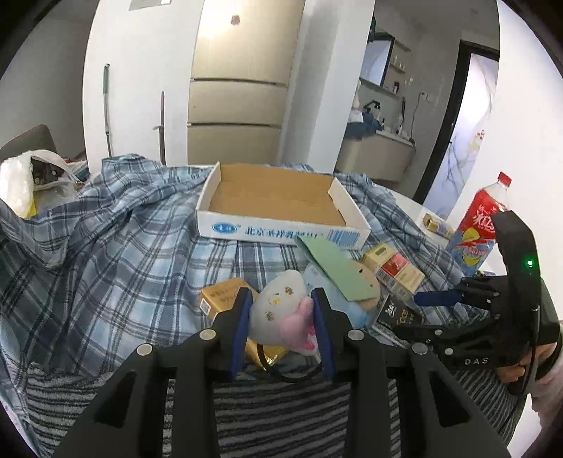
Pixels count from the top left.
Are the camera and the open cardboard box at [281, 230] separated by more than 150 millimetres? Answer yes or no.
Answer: Yes.
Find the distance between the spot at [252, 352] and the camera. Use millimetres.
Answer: 146 millimetres or so.
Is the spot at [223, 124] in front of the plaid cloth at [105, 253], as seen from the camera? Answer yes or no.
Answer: No.
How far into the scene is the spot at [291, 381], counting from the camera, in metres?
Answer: 0.138 metres.
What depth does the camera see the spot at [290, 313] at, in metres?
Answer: Around 0.101 metres.
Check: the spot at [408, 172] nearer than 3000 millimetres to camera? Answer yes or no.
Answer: Yes.
